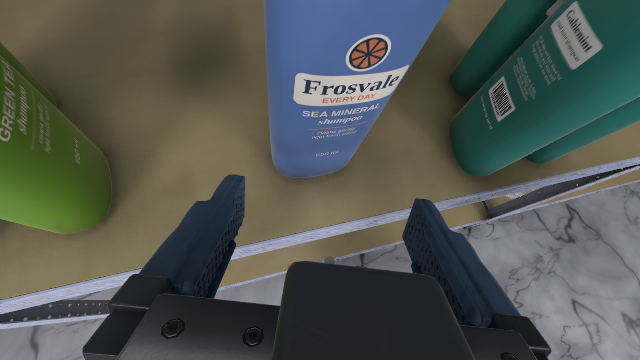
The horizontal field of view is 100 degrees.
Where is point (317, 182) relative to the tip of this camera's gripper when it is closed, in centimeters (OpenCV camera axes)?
(-0.7, -1.3, 11.9)

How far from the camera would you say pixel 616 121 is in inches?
9.88

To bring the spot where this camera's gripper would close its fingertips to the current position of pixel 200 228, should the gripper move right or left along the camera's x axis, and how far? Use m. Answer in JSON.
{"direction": "left", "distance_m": 0.051}

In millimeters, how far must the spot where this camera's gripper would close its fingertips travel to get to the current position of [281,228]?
107

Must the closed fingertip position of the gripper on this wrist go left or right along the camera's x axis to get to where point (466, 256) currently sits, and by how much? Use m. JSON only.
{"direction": "right", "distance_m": 0.056}

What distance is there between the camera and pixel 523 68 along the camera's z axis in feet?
0.748

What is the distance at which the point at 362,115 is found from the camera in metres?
0.189

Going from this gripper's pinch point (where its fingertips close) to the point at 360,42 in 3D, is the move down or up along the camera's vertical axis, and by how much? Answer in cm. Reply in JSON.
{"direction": "up", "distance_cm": 8.0}

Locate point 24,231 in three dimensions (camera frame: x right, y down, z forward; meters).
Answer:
(-0.236, 0.041, 0.217)

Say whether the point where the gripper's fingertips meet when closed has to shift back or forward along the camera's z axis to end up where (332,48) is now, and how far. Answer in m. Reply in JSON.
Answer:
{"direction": "back", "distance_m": 0.030}

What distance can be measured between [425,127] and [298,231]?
0.200 metres

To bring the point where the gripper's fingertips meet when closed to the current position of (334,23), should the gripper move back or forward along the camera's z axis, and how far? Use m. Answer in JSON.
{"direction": "back", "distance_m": 0.042}

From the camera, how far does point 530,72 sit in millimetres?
221

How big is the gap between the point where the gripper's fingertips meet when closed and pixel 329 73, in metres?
0.073

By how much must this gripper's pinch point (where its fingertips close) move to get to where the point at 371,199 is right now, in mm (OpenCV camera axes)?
(48, 4, 122)

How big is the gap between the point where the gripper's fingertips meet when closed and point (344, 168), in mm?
136

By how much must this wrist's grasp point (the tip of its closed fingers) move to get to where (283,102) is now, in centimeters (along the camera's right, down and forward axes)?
(-2.7, -6.4, 1.1)

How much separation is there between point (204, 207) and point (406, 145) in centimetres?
25.3

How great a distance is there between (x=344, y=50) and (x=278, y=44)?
32mm

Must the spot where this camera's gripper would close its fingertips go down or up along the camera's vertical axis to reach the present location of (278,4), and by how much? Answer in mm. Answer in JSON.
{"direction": "up", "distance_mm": 90}
